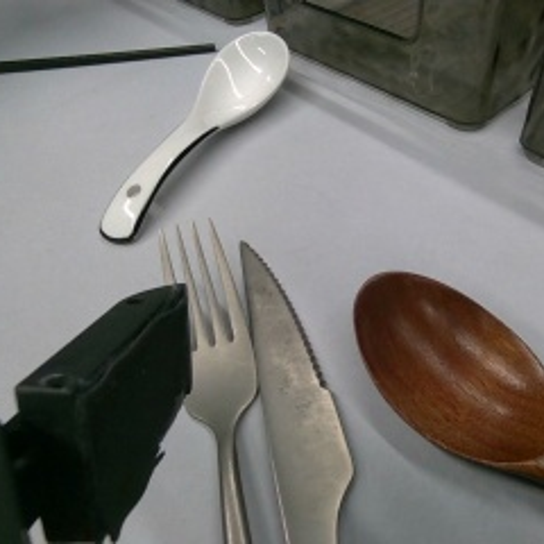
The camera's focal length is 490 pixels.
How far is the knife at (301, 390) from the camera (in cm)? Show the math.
Actual size: about 1.8 cm
Edges: (262, 398), (324, 386)
Size in the image = sqrt((324 - 262)^2 + (398 - 386)^2) = 63 px
Depth = focal length * actual size / size in the image = 490 * 1.8 / 63 = 14.0 cm
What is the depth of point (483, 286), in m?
0.167
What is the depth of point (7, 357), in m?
0.159
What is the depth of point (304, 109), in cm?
24.5
